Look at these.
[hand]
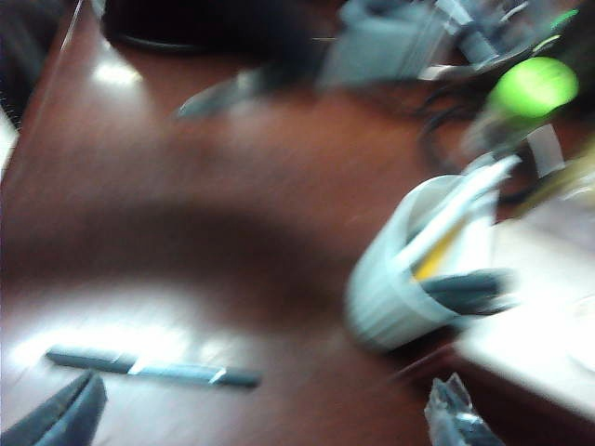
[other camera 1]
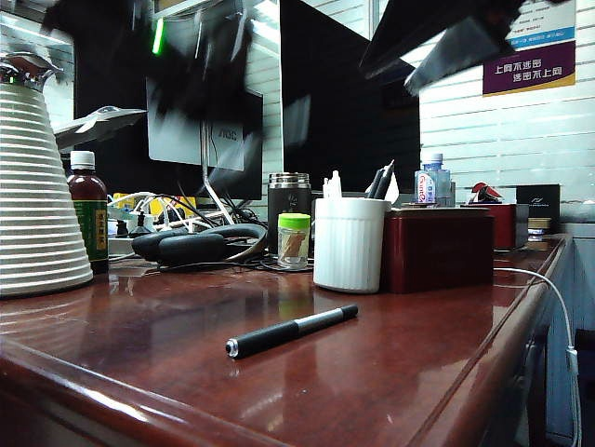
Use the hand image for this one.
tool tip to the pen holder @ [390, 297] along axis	13 cm
